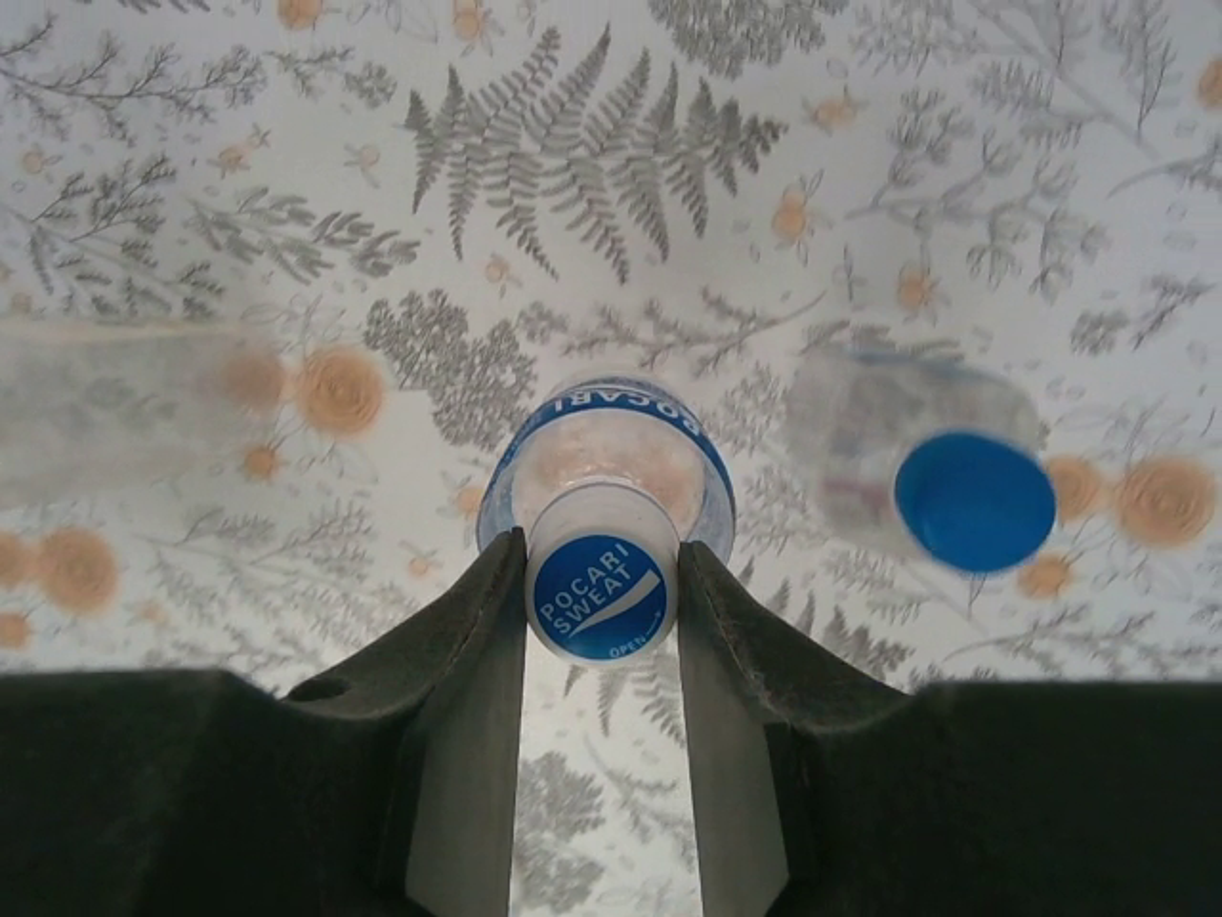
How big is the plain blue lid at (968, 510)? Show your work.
Physical span ~ 2.9 cm
Endpoints: (943, 562), (1002, 444)
Span in the image = sqrt((1002 - 943)**2 + (562 - 444)**2) = 132 px
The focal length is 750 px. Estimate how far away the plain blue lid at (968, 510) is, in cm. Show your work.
Distance = focal length * physical span / span in the image = 750 * 2.9 / 132 = 16.5 cm
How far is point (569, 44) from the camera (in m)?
0.30
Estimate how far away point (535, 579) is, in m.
0.13
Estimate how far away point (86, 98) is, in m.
0.33
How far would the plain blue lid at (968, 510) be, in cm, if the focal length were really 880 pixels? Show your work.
Distance = focal length * physical span / span in the image = 880 * 2.9 / 132 = 19.3 cm
